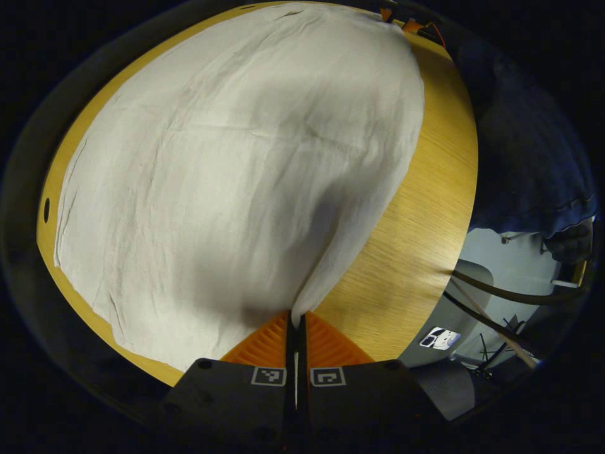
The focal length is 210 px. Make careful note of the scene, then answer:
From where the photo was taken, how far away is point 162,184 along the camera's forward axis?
14.0cm

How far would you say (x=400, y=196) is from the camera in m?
0.145

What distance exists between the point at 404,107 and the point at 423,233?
13.5cm

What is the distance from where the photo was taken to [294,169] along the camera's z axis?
5.62 inches

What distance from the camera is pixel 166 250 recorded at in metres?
0.142

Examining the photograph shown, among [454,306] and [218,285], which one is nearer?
[218,285]

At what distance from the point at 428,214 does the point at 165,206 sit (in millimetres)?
221

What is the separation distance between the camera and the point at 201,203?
14.2 centimetres

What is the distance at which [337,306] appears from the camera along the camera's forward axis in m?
0.147

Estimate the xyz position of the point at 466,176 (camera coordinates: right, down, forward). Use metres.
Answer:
(0.161, -0.056, 0.143)

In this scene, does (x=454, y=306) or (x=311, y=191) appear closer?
(x=311, y=191)

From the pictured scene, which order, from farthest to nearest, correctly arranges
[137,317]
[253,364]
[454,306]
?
[454,306] → [137,317] → [253,364]

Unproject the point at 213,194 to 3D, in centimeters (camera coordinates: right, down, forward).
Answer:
(-6.8, -2.9, 14.2)

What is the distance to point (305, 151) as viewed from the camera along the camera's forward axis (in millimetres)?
142

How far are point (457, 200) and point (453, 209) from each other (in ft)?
0.041

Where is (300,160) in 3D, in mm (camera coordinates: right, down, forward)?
(-1, -56, 143)

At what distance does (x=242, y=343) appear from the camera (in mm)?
94

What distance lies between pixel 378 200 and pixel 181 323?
0.210m

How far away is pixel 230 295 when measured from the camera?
0.146 m

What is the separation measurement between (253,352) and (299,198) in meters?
0.118

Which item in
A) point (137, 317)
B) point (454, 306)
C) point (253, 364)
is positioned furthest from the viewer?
point (454, 306)

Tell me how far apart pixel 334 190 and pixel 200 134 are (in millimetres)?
125

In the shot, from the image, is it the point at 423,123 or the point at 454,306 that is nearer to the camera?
the point at 423,123
